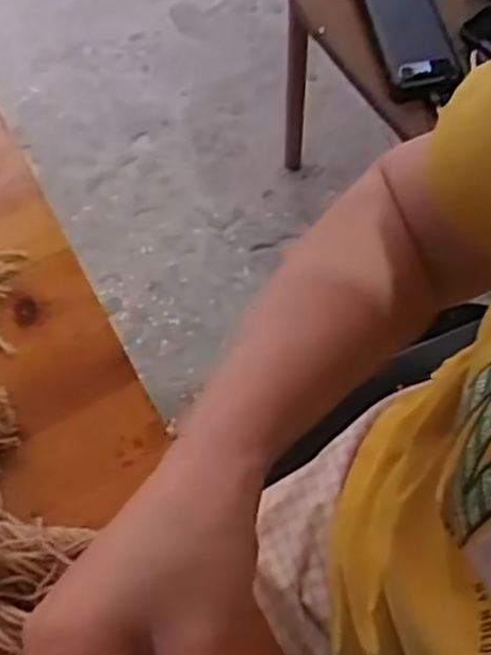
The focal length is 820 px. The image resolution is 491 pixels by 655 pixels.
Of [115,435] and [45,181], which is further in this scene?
[45,181]

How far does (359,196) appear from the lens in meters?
0.40

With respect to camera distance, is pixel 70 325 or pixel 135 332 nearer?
pixel 70 325

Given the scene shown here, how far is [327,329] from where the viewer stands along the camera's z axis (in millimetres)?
352

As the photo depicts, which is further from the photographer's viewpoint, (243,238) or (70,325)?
(243,238)

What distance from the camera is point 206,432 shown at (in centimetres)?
29.2

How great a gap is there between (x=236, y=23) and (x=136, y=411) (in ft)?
3.76

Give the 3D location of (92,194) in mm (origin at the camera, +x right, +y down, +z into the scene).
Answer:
(-233, -201, 1250)

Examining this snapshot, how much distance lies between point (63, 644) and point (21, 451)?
7.02 inches

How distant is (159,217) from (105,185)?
0.10 m

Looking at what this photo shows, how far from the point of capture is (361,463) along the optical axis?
0.55 meters

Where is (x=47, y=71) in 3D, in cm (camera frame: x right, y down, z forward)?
(-33.2, -42.7, 138.7)

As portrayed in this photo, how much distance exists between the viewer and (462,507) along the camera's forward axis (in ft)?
1.06

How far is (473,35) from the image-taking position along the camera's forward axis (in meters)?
0.88

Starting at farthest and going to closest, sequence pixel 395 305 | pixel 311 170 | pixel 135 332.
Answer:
pixel 311 170, pixel 135 332, pixel 395 305

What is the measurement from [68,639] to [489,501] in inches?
6.35

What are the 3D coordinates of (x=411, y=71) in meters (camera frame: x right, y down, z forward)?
(0.165, -0.254, 0.835)

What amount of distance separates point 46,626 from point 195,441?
0.267 feet

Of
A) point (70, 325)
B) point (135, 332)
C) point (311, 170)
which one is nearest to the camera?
point (70, 325)

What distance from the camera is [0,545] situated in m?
0.36

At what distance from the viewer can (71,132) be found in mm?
1317

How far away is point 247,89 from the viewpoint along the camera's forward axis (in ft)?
4.39

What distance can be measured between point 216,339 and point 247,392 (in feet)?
2.87
